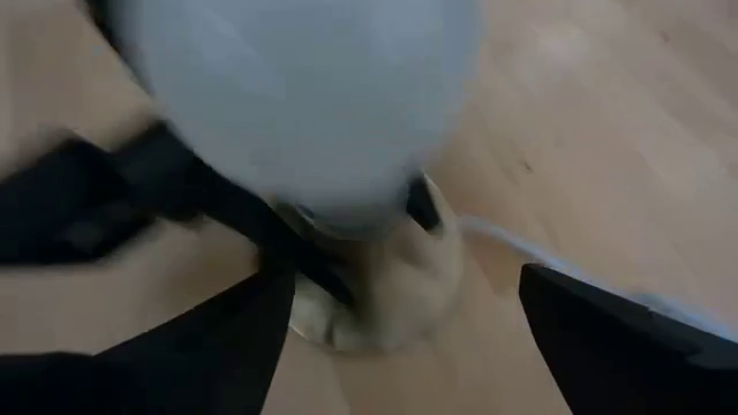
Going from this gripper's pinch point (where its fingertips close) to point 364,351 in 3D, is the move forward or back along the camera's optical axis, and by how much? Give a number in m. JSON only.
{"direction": "forward", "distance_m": 0.061}

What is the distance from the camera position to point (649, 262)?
0.194 m

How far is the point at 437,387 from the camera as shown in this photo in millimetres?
165

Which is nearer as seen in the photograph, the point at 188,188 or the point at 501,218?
the point at 188,188

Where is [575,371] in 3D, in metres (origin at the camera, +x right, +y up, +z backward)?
(0.045, -0.036, -0.082)

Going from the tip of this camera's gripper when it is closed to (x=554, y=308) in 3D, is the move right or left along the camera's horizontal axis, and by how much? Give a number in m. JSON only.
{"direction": "right", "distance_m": 0.033}

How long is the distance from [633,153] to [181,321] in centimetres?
25.2

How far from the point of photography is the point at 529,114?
0.234m

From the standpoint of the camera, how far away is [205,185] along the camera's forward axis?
123 millimetres

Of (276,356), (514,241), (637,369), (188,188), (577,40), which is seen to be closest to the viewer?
(637,369)

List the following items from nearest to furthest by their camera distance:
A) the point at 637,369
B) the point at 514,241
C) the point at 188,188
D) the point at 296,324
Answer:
the point at 637,369 → the point at 188,188 → the point at 296,324 → the point at 514,241

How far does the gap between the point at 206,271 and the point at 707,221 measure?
0.268m

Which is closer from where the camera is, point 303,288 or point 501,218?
point 303,288

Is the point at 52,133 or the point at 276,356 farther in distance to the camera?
the point at 52,133

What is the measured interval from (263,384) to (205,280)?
0.113 meters

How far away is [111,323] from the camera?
0.561ft

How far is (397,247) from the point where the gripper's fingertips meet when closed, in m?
0.081

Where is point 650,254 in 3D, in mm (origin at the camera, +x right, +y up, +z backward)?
(146, -24, -196)

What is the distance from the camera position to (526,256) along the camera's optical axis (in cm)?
19.3

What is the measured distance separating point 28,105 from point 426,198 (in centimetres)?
24.5

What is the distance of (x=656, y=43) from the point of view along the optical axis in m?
0.267

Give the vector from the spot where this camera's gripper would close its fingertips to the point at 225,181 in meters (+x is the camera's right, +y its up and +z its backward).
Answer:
(-0.060, 0.028, -0.017)

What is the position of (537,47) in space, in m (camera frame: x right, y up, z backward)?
(0.115, 0.113, -0.260)

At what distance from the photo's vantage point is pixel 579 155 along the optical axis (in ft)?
0.727

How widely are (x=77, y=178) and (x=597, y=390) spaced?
5.77 inches

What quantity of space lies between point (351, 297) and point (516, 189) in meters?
0.110

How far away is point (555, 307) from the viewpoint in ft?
0.291
